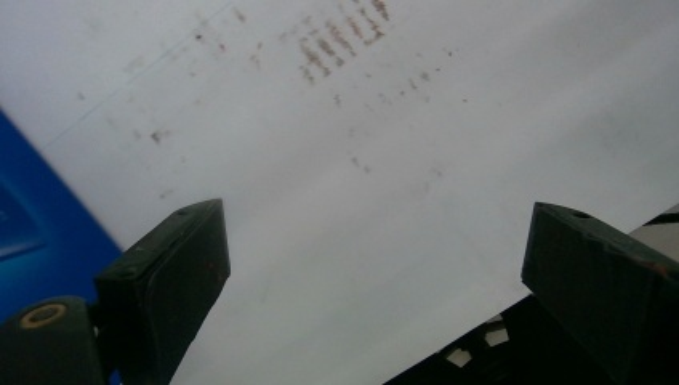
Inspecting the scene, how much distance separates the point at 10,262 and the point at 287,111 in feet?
0.553

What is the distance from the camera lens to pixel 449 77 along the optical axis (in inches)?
8.99

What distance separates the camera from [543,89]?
234mm

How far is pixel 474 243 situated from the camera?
0.251 m

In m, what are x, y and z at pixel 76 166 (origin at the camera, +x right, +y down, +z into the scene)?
(-0.179, -0.019, 0.234)

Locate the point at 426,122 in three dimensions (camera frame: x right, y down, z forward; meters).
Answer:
(0.058, -0.047, 0.233)

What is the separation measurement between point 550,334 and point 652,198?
8.80 inches

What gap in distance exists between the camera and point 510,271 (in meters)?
0.257

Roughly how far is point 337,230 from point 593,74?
205 mm

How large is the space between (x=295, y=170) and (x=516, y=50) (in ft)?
0.548

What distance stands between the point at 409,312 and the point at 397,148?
0.121m

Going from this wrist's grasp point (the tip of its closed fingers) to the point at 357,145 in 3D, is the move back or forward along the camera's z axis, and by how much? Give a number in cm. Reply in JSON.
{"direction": "forward", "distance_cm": 12.1}

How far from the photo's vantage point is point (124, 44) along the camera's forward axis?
0.222m

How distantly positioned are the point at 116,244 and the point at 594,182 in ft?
1.122

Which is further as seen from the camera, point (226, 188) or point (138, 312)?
point (226, 188)

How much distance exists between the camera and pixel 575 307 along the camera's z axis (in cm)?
7.8

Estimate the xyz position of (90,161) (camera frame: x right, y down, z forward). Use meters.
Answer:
(-0.169, -0.022, 0.234)

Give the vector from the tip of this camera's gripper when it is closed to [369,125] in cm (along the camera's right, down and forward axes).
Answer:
(1.0, -5.2, 11.8)

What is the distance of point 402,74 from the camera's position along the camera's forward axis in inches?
8.94

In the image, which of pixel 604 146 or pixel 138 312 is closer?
pixel 138 312

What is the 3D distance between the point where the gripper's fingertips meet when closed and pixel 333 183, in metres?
0.127

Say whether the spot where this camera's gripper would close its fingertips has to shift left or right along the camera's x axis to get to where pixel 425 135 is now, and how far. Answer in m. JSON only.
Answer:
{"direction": "right", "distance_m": 0.048}

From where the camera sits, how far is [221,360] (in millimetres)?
256

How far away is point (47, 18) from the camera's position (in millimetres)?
219
